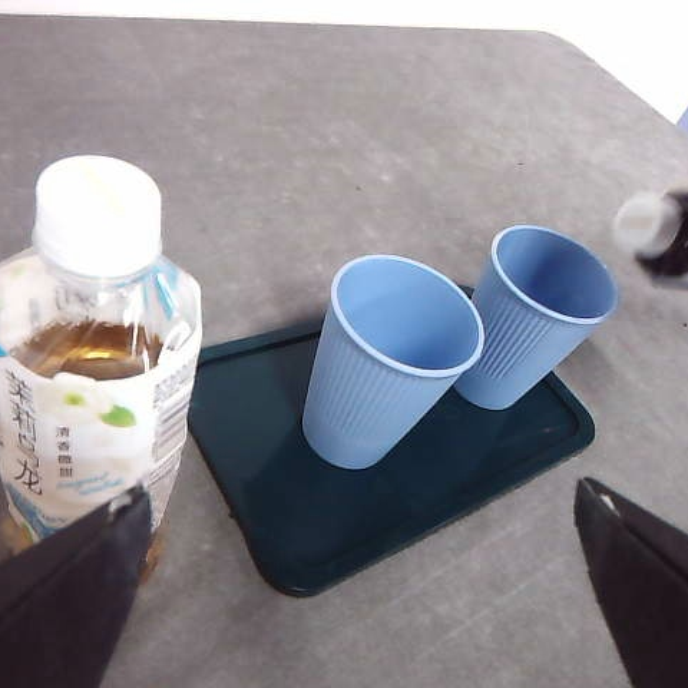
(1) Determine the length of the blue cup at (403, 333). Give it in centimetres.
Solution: 12.1 cm
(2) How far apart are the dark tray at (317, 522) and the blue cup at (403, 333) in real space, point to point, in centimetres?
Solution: 11.8 cm
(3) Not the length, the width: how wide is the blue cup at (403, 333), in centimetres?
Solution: 7.4 cm
